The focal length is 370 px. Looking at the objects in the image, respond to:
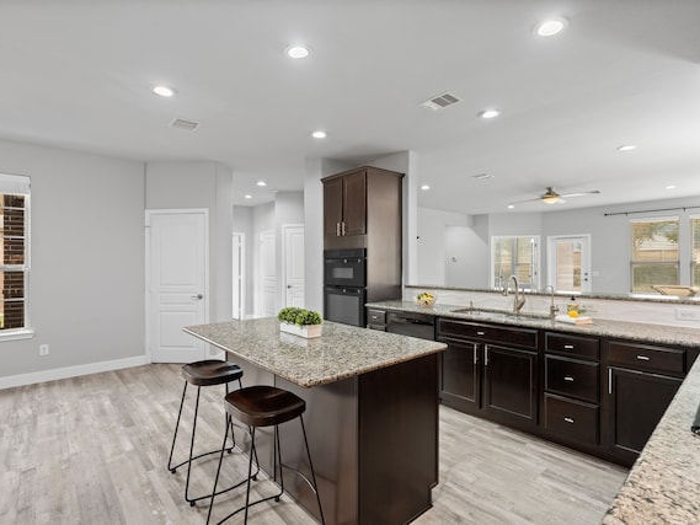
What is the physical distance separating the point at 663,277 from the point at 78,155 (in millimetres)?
10663

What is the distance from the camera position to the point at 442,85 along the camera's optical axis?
9.41 ft

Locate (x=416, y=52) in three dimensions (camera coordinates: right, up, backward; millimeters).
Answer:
(435, 1380, -2410)

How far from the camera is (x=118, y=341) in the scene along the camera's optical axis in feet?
15.9

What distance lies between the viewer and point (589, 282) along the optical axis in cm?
885

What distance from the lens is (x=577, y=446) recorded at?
2686 mm

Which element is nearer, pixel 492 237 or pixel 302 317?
pixel 302 317

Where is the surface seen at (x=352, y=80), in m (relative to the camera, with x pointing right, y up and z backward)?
(0.02, 1.38, -2.79)

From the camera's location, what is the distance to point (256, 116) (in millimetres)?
3498

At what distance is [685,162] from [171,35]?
640cm

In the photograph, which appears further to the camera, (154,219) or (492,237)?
(492,237)

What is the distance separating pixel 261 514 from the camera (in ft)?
6.65

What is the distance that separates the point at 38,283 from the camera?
4294 mm

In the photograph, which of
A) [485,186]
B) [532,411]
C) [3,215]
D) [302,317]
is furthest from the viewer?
[485,186]

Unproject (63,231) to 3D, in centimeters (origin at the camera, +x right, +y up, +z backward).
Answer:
(-351, 38, -446)

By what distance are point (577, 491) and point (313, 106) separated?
342cm

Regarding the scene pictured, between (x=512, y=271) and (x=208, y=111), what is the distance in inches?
350

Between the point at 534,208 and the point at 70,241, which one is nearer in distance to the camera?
the point at 70,241

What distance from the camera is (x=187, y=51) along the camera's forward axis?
238cm

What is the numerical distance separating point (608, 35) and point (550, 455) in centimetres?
279

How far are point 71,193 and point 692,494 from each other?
5756 mm

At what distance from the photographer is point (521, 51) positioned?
7.82ft

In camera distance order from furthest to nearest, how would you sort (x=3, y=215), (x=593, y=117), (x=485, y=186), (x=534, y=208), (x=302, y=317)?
(x=534, y=208) > (x=485, y=186) > (x=3, y=215) > (x=593, y=117) > (x=302, y=317)
